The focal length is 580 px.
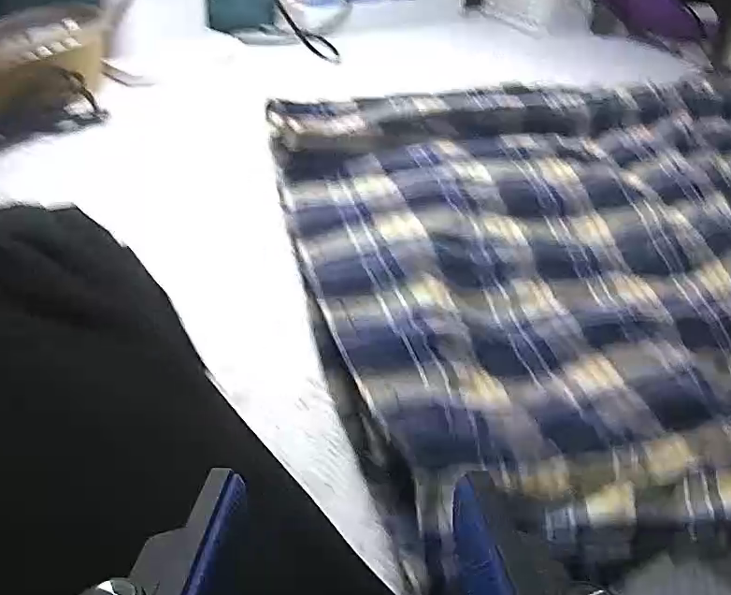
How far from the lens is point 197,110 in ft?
1.13

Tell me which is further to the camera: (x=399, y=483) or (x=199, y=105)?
(x=199, y=105)

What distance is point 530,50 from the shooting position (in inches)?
19.39

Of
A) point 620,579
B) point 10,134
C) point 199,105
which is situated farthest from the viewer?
point 199,105

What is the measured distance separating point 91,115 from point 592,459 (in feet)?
1.12

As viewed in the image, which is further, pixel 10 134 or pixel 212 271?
pixel 10 134

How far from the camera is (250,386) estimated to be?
0.625 feet

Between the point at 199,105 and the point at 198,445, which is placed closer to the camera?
the point at 198,445

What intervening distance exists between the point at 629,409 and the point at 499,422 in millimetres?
48

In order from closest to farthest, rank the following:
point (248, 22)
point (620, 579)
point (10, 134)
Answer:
point (620, 579)
point (10, 134)
point (248, 22)

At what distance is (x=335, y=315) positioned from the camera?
0.20 m

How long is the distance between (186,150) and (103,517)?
8.75 inches

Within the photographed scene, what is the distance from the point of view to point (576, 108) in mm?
327

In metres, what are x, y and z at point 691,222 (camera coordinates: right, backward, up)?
(0.162, -0.252, 0.040)

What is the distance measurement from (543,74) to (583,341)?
32.8cm

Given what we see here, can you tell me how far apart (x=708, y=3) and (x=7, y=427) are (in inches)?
41.26

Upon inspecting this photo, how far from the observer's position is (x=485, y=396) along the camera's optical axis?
168 millimetres

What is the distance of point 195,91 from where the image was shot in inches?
14.57

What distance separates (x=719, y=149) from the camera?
12.72 inches

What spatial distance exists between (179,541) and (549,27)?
58.2 cm

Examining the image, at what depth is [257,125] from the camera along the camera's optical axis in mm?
333

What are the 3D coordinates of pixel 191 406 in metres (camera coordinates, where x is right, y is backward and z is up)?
(-0.054, -0.169, -0.033)

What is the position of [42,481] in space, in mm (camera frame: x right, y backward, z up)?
(-94, -142, -52)
